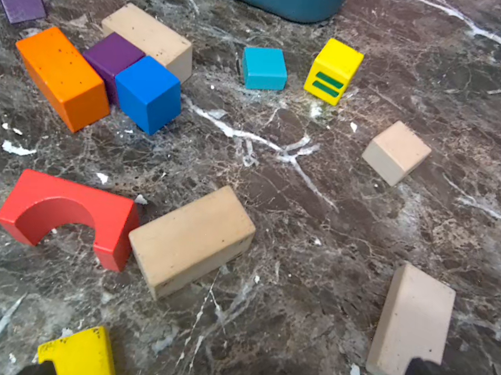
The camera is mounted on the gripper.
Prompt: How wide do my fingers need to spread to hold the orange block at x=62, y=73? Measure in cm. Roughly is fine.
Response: 3

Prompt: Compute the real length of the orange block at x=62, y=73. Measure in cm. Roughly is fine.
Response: 7

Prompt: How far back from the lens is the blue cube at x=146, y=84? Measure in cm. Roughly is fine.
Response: 22

